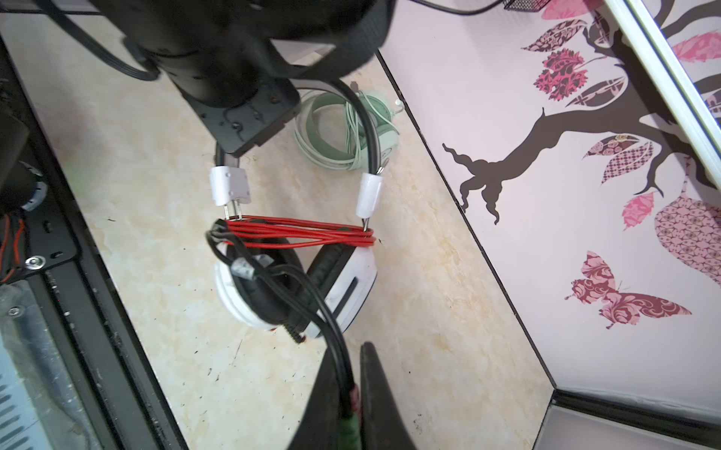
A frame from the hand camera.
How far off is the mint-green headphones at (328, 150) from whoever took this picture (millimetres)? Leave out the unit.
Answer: 513
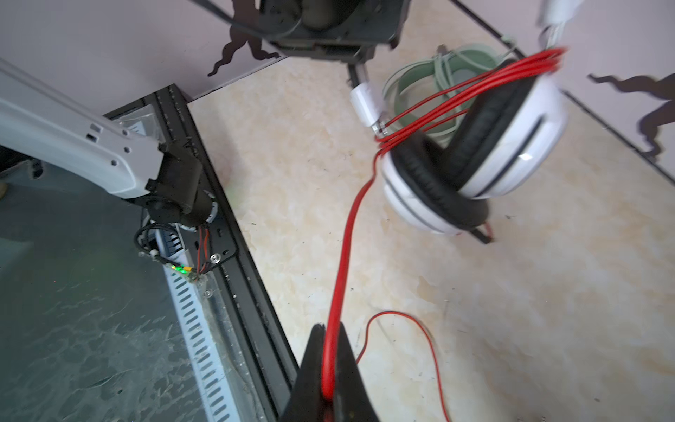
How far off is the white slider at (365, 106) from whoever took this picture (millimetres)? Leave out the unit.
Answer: 209
